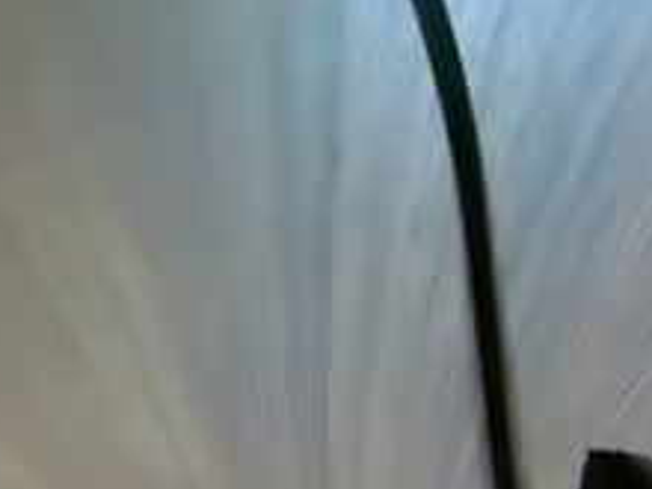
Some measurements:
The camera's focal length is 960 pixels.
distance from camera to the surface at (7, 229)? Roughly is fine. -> Approximately 27 cm.
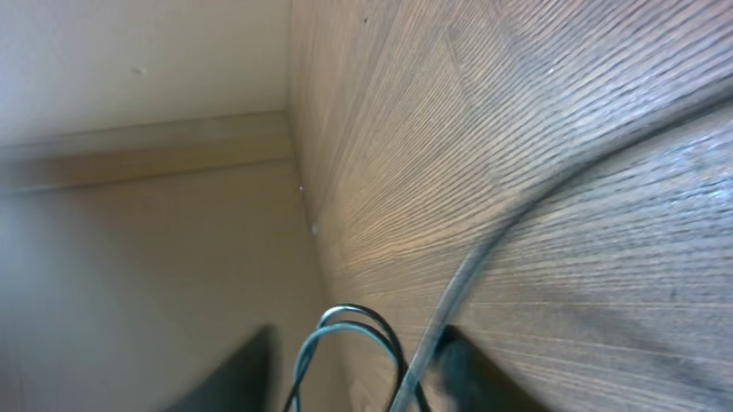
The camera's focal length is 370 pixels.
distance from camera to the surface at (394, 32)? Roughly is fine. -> Approximately 24 cm.
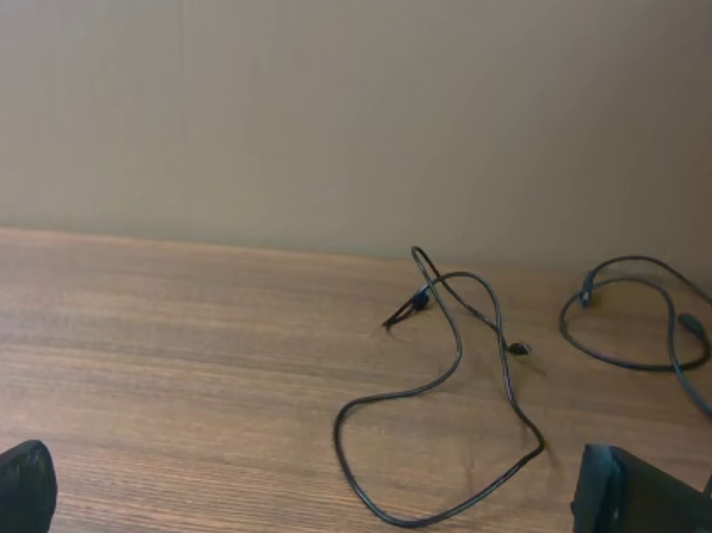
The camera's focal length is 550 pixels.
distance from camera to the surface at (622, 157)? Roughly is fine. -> Approximately 59 cm.
